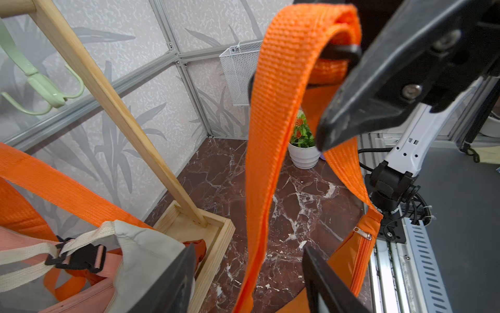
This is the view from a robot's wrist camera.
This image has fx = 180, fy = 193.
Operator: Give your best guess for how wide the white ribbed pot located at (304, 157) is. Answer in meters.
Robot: 0.097 meters
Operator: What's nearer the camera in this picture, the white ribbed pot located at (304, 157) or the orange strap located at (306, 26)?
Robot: the orange strap
